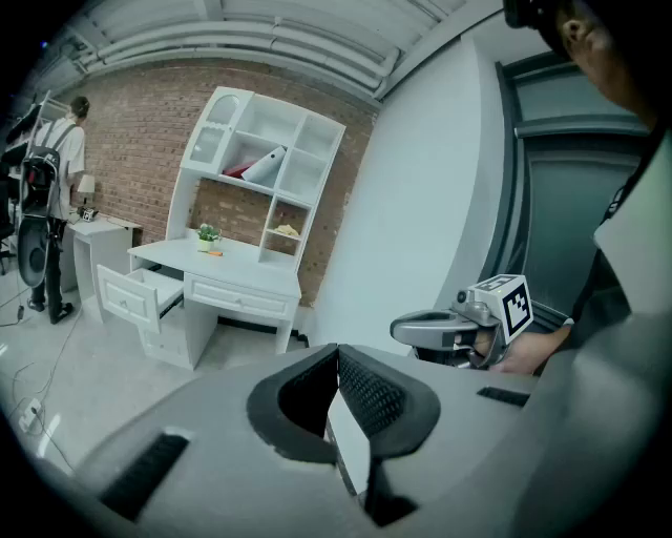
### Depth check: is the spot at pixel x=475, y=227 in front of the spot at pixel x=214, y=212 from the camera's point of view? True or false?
true

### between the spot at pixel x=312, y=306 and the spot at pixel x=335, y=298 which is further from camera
the spot at pixel x=312, y=306

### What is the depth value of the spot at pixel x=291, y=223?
roughly 1.34 metres

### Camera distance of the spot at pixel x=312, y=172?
roughly 1.20 metres

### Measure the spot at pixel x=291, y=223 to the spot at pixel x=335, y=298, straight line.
roughly 0.75 metres

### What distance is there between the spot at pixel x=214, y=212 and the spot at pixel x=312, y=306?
roughly 1.27 metres

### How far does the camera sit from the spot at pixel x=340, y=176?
roughly 1.36 metres

